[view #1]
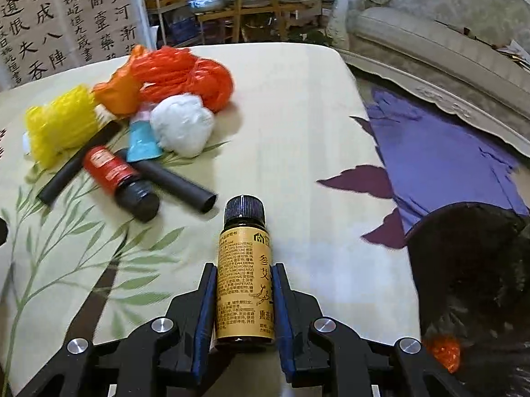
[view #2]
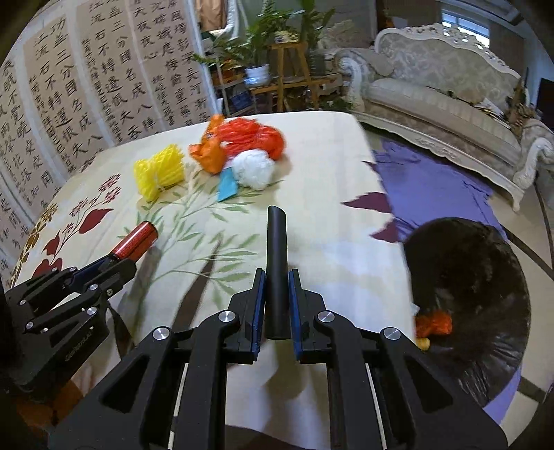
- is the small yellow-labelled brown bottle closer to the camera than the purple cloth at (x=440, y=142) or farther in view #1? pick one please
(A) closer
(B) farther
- (A)
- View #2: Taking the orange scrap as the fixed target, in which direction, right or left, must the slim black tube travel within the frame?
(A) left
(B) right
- (B)
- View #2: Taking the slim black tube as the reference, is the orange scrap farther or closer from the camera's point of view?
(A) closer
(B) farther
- (B)
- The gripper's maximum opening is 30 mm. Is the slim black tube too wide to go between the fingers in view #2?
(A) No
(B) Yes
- (A)
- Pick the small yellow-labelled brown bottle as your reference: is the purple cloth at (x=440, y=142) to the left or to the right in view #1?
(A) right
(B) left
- (A)
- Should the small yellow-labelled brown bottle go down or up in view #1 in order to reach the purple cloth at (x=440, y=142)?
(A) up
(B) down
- (A)
